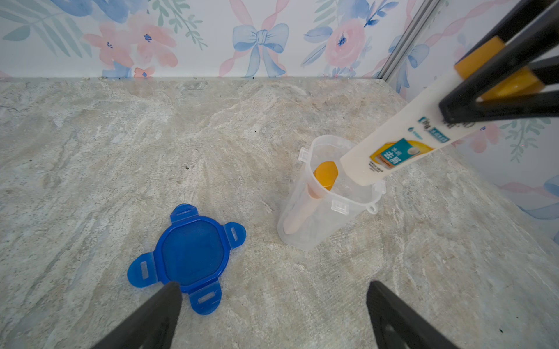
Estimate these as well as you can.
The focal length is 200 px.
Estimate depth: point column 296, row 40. 19.7 inches
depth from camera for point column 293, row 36 19.4 inches
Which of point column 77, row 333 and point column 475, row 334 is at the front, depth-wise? point column 77, row 333
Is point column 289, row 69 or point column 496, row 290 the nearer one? point column 496, row 290
